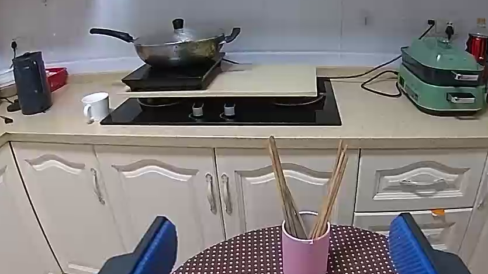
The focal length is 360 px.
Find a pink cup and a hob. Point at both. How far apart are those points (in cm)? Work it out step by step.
Pink cup: pixel (307, 252), depth ≈ 56.7 cm
Hob: pixel (221, 111), depth ≈ 111.5 cm
Gap in the image plane ≈ 34.4 cm
Depth gap = 111.5 - 56.7 = 54.8 cm
Distance = sqrt(gap in the image plane^2 + depth gap^2) = sqrt(34.4^2 + 54.8^2) = 64.7 cm
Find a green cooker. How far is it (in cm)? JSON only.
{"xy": [445, 79], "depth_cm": 102.3}
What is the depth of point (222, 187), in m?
1.051
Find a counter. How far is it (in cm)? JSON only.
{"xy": [398, 128], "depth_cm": 99.7}
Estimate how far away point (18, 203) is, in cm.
108.0
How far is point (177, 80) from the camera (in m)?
1.081
